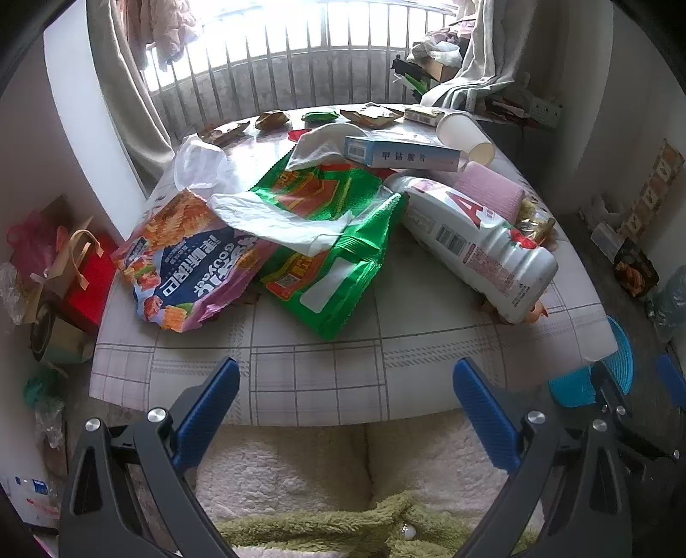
Q: is the big white bottle at (479, 244) more distant from the lens than the blue-and-white box at (398, 153)
Write 1 for yes and 0 for no.
A: 0
Q: Need depth of the table at (299, 368) from the camera.
A: 0.186 metres.
Q: Is the green snack bag at (330, 258) or is the paper cup at (466, 134) the farther one from the camera?
A: The paper cup.
Q: Find which of the pink sponge at (489, 192) and the purple snack bag at (188, 269) lies farther from the camera.
A: The pink sponge.
Q: In the actual world, the white plastic bag at (274, 215) is how far from the table at (299, 368)?
A: 0.156 metres.
Q: camera distance: the spot at pixel (157, 401) less than the white plastic bag at (274, 215)? Write 1 for yes and 0 for no.
A: 1
Q: Are the camera and the spot at pixel (489, 254) more than 0.4 metres apart? Write 1 for yes and 0 for no.
A: 0
Q: Give me the depth of the spot at pixel (260, 495).
A: 0.154 metres.
